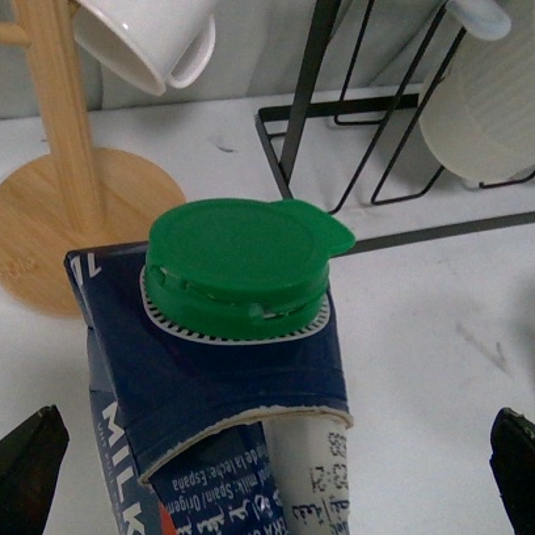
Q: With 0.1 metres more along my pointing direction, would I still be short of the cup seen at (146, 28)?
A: yep
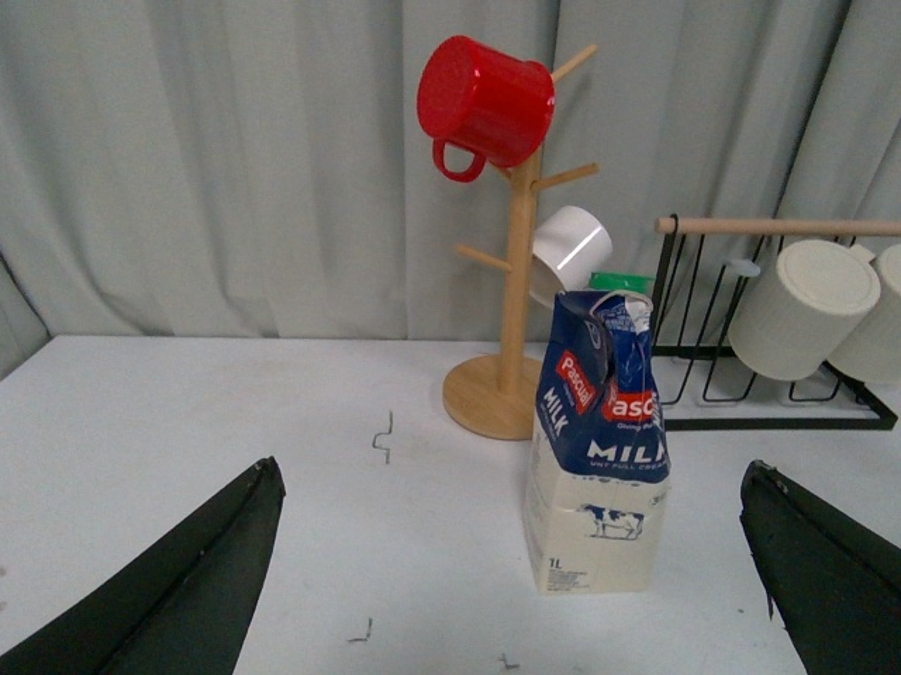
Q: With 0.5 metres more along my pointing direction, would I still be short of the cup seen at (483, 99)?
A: nope
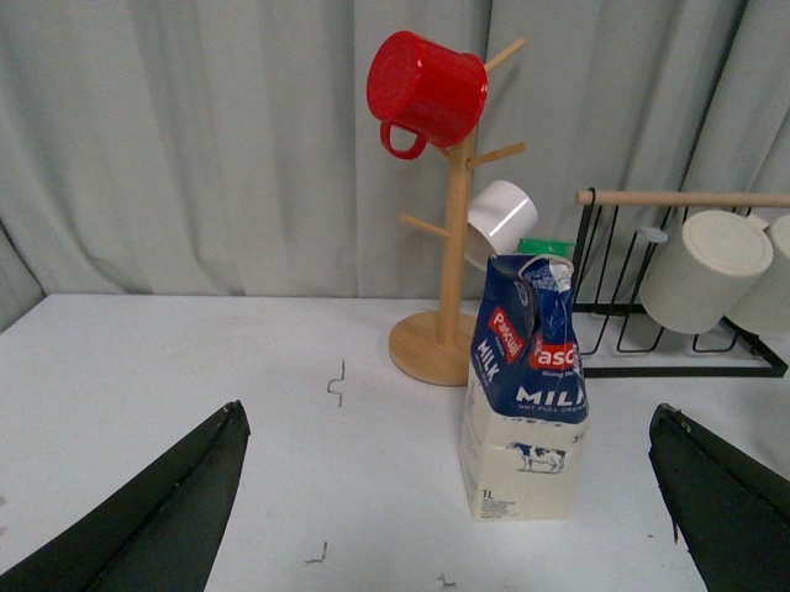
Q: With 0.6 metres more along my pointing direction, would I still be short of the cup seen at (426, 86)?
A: nope
